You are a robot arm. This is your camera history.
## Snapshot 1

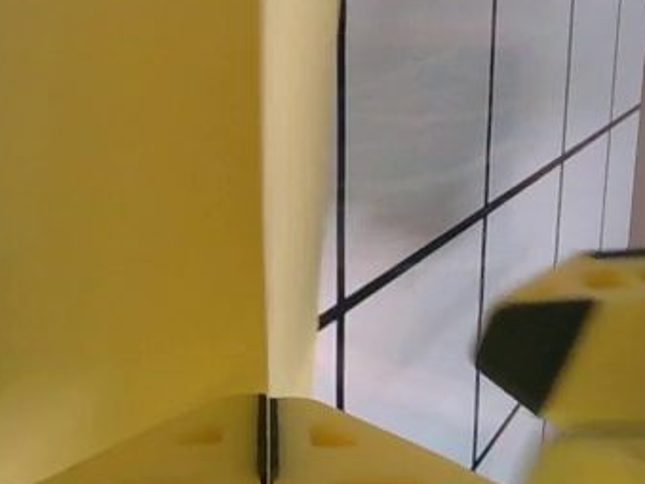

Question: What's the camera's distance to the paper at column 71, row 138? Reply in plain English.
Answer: Somewhere near 105 mm.

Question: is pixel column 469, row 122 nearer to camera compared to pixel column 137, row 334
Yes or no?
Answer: No.

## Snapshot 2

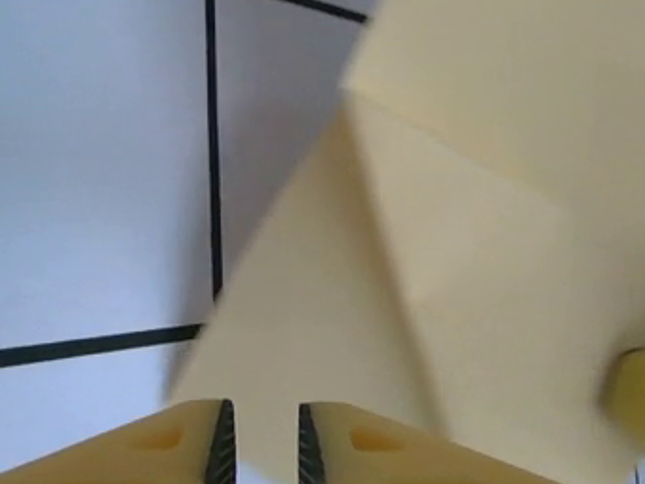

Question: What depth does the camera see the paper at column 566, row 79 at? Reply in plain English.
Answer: It's about 160 mm away.

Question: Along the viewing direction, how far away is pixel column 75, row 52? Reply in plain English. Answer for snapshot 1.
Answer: It's roughly 102 mm from the lens.

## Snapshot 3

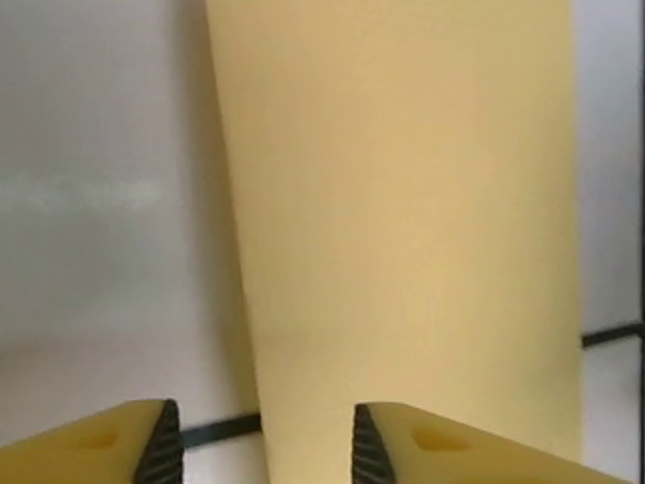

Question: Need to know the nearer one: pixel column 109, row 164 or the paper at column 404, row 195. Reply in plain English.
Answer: Should be pixel column 109, row 164.

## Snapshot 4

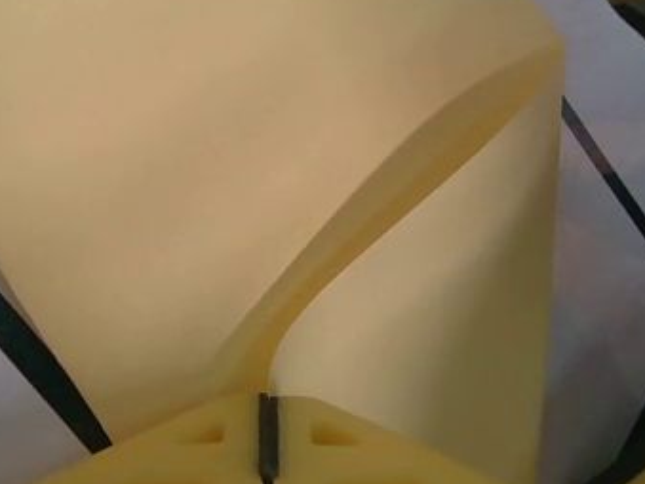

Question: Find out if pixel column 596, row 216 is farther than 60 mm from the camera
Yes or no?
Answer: Yes.

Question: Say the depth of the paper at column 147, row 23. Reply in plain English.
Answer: Approximately 97 mm.

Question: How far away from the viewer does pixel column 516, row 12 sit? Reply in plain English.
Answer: Around 140 mm.

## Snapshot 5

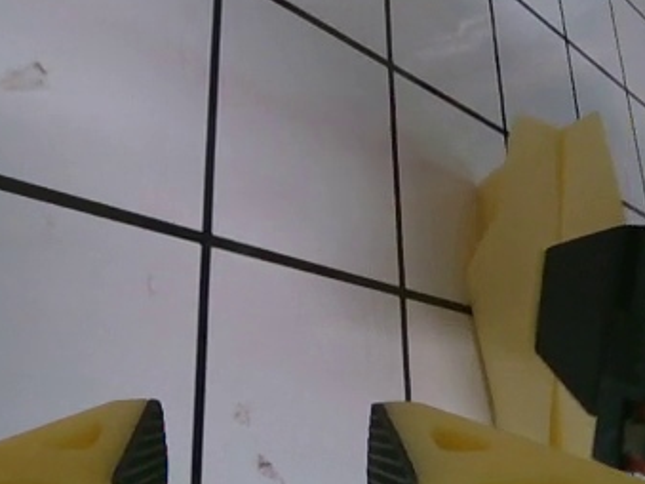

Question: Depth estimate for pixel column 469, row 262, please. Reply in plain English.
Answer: Around 345 mm.

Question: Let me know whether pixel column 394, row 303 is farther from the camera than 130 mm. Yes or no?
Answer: Yes.

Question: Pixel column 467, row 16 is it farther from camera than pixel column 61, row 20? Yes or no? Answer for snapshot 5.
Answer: Yes.

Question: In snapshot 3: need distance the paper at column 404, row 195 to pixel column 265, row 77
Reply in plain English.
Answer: My estimate is 38 mm.

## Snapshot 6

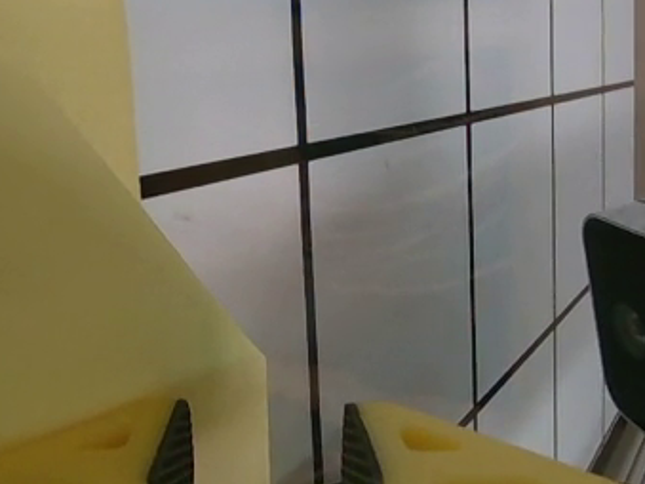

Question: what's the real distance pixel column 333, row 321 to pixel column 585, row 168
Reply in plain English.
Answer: About 251 mm.

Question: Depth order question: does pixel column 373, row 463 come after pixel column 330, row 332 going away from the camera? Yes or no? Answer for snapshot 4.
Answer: No.

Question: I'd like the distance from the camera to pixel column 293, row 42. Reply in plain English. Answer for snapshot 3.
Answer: 127 mm.

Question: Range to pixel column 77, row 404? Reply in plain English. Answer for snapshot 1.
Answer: 116 mm from the camera.

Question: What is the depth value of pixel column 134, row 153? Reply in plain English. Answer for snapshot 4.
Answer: 95 mm, roughly.

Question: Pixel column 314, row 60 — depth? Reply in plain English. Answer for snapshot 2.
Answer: Approximately 242 mm.

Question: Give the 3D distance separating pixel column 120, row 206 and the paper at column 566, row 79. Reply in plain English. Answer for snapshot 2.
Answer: 107 mm

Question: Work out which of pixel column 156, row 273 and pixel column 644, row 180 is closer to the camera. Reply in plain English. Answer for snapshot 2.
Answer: Pixel column 644, row 180, by the look of it.

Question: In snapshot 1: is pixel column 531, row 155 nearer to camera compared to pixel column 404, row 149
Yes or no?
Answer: No.

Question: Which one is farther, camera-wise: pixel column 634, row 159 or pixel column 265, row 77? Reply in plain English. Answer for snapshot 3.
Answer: It's pixel column 634, row 159.

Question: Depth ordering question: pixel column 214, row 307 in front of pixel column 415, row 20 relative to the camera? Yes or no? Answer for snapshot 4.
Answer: Yes.

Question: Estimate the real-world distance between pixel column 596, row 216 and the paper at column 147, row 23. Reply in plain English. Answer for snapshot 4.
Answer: Estimated: 91 mm.

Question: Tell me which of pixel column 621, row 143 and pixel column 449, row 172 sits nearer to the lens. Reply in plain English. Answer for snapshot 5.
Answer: It looks like pixel column 449, row 172 is nearer.

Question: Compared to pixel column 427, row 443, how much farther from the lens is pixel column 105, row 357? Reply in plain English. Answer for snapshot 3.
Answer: Around 31 mm deeper.

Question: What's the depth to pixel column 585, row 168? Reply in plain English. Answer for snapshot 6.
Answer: 390 mm from the camera.

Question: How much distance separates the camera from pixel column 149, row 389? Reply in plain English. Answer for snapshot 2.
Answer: Roughly 190 mm.

